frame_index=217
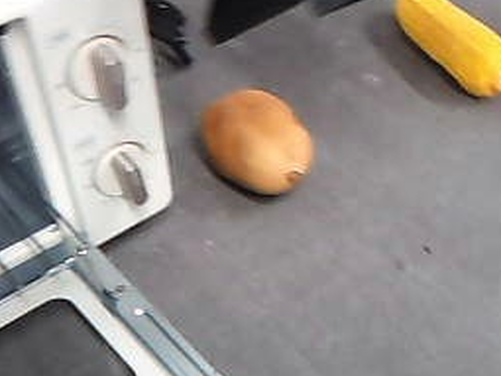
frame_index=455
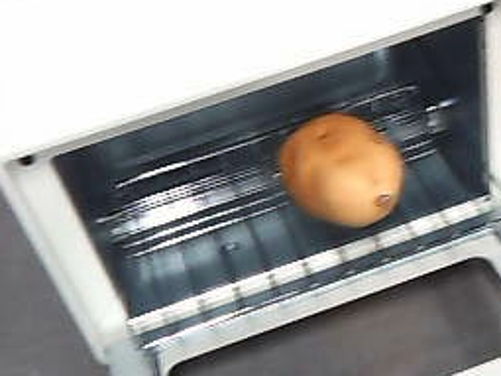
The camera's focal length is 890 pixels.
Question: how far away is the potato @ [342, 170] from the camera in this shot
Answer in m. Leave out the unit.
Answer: 0.536

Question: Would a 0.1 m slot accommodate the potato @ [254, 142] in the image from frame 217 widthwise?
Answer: Yes.

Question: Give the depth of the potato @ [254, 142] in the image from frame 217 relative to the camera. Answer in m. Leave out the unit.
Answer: 0.594

